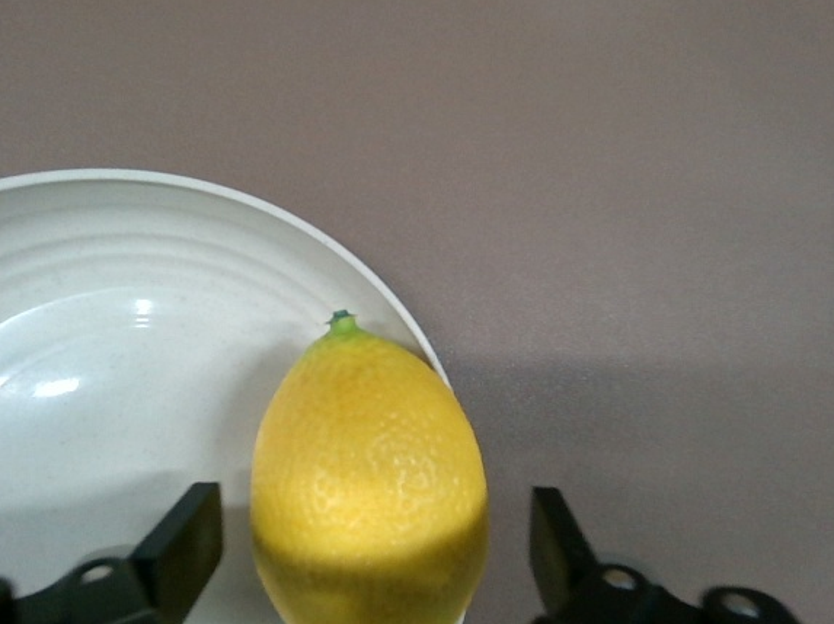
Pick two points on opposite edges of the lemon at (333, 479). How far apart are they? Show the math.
True size ≈ 5.7 cm
Opposite edges: (252, 479), (485, 479)
Apparent size = 485 - 252 = 233 px
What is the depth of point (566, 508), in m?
0.14
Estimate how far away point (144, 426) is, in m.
0.17
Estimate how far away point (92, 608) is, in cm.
9.6
